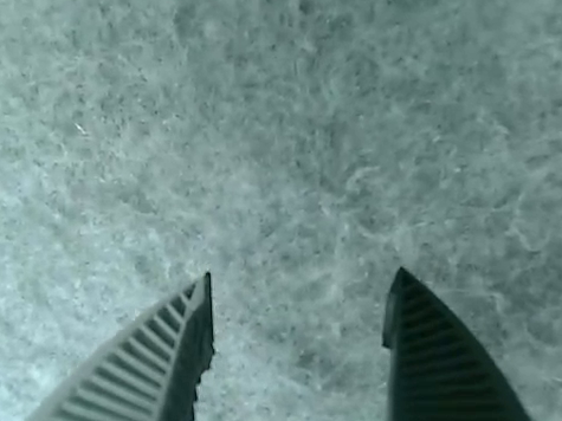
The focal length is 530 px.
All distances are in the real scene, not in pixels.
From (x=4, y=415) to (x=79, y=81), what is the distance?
120 millimetres

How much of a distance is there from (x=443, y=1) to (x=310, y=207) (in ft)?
0.221

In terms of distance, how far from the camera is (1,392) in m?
0.180

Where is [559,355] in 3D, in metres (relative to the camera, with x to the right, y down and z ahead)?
(0.094, 0.049, 0.182)

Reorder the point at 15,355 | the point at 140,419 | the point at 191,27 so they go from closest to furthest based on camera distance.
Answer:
the point at 140,419
the point at 191,27
the point at 15,355

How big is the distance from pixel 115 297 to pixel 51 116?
0.059m

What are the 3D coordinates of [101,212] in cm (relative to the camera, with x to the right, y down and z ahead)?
(-5.5, 0.1, 16.3)

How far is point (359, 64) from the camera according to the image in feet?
0.501

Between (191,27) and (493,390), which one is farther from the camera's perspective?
(191,27)

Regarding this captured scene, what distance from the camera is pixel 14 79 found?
152 millimetres

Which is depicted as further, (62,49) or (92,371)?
(62,49)

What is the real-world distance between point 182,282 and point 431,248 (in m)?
0.079

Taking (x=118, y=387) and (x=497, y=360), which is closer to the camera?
(x=118, y=387)

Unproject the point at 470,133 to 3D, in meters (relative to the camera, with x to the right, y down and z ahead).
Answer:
(0.055, -0.023, 0.159)

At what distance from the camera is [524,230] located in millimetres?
169

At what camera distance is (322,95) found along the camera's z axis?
0.508 ft

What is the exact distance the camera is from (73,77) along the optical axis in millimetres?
152

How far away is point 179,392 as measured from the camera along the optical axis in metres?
0.095

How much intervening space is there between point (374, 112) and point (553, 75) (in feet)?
0.167

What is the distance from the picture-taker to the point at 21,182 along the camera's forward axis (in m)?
0.160

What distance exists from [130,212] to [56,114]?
0.035 meters

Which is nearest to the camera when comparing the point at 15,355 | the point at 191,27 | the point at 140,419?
the point at 140,419

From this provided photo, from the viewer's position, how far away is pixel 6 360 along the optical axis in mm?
177
